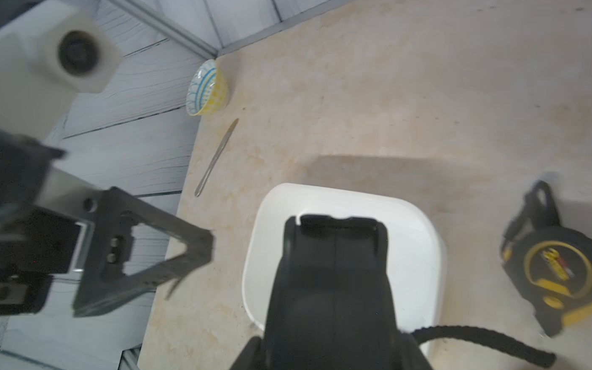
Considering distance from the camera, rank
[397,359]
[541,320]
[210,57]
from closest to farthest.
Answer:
[397,359], [541,320], [210,57]

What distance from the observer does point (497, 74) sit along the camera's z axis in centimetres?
26.6

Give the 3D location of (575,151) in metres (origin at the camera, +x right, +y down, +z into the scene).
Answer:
(0.237, -0.026, 0.213)

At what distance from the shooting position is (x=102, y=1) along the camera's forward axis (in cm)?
62.3

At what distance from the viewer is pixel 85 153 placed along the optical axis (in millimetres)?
626

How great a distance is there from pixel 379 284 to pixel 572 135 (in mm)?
260

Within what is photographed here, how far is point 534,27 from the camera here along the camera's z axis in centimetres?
25.0

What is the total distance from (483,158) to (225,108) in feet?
1.78

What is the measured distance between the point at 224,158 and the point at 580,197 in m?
0.56

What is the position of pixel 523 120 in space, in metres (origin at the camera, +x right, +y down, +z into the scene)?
(0.216, -0.057, 0.244)

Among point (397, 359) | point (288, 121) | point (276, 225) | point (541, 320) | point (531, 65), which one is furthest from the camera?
point (288, 121)

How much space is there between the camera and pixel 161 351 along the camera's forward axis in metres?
0.62

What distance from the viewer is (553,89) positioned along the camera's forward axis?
9.08 inches

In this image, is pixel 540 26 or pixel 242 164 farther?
pixel 242 164

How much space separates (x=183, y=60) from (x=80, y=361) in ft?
2.16

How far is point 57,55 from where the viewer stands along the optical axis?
145 mm

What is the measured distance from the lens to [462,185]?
0.27 metres

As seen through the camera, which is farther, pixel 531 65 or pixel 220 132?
pixel 220 132

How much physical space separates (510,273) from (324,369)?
0.709 ft

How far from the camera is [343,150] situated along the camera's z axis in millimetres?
393

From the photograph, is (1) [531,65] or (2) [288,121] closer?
(1) [531,65]

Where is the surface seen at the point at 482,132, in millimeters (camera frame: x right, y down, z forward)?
(190, -50, 267)

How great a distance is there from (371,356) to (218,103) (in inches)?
24.49
